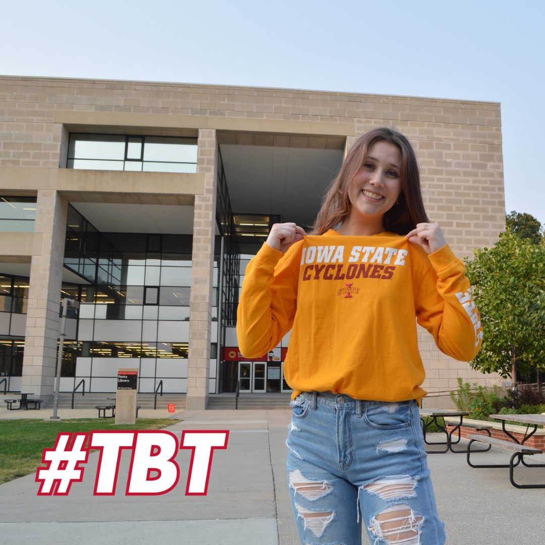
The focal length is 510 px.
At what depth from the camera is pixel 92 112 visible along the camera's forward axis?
21.8m

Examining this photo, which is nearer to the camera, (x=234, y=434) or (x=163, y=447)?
(x=163, y=447)

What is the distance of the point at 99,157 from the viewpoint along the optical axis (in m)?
22.5

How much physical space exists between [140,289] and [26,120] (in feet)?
35.2

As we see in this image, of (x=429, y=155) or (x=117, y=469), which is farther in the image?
(x=429, y=155)

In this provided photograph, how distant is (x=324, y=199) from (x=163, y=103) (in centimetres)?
2169

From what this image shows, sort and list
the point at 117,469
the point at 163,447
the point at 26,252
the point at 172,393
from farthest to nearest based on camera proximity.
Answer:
the point at 172,393 > the point at 26,252 > the point at 117,469 > the point at 163,447

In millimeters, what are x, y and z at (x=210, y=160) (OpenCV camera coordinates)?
(-2656, -4824, 21906)

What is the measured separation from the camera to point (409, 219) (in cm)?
200

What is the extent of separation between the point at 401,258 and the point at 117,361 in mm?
27707

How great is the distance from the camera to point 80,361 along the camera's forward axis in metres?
27.5

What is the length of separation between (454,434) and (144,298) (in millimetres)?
21133

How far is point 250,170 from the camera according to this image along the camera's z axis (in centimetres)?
2562

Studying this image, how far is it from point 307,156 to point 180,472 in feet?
62.5

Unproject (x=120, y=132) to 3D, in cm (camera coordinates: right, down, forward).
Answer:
(-674, -620, 2258)

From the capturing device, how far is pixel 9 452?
798cm

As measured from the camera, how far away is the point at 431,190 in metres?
21.8

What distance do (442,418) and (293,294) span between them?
38.7ft

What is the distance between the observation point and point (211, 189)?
2172 cm

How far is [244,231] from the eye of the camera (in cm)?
3234

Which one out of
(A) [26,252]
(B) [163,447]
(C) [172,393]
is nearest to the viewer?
(B) [163,447]

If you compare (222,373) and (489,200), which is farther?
(222,373)

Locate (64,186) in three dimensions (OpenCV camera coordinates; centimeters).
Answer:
(-878, -361, 2150)
